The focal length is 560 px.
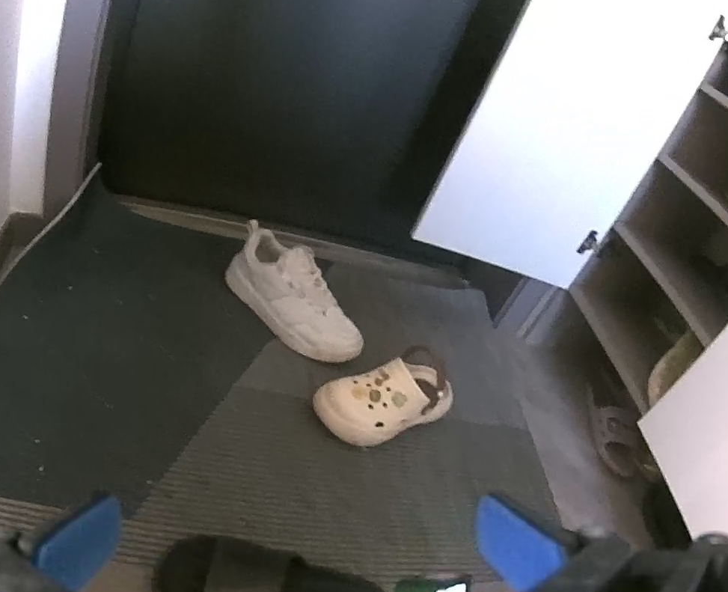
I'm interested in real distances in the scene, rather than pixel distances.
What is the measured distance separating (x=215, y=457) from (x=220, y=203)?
0.597 m

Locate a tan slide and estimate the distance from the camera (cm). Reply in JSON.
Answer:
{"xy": [616, 437], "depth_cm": 105.5}

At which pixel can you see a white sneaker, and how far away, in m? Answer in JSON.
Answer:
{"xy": [291, 298], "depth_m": 0.914}

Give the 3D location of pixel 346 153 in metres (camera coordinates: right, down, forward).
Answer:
(-0.031, -0.290, 1.104)

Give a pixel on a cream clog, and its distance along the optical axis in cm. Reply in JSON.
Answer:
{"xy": [381, 400], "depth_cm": 81.4}

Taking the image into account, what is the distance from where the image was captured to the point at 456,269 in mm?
1338

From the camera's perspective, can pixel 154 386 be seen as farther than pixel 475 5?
No

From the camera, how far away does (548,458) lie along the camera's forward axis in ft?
3.207

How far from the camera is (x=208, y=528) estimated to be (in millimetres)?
617

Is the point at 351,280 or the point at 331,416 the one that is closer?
the point at 331,416

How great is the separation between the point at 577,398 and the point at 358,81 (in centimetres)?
81.1

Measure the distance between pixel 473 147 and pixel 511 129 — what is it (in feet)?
0.244

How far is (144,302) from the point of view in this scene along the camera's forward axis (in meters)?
0.862

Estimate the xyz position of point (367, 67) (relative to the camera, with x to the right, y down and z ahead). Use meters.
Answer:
(0.015, -0.436, 0.998)

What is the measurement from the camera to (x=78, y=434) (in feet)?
2.084

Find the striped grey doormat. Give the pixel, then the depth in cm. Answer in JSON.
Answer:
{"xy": [231, 471], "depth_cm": 69.6}

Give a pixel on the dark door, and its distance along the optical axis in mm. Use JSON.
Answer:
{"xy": [306, 22], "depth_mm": 922}

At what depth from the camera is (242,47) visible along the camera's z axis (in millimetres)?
931

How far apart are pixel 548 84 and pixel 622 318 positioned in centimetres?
54.3

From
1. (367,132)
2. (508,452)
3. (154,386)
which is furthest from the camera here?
(367,132)

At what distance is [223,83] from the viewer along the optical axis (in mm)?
967

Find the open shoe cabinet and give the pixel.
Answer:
(702,201)

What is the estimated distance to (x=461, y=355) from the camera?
1097mm
